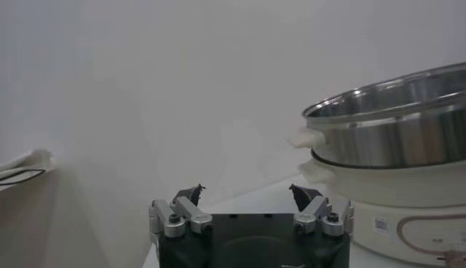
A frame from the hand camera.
Input: longest dimension the handle seen at x=308, y=138
Output: Roughly 2.2 inches.
Input: distance camera the handle seen at x=308, y=138
Output: Roughly 14.1 inches.
